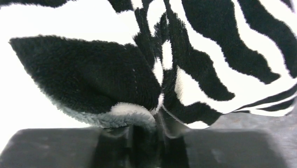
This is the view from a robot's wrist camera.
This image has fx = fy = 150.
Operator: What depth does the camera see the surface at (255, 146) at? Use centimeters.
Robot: approx. 3.1 centimeters
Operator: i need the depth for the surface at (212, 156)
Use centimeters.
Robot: approx. 3.0 centimeters
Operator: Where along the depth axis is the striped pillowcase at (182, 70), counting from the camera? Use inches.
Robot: approx. 5.1 inches
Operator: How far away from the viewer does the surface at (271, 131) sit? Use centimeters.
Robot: approx. 36.1 centimeters
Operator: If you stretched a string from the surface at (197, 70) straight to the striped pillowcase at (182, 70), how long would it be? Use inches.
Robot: approx. 0.7 inches
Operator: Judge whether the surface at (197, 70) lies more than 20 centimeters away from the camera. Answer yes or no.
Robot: no
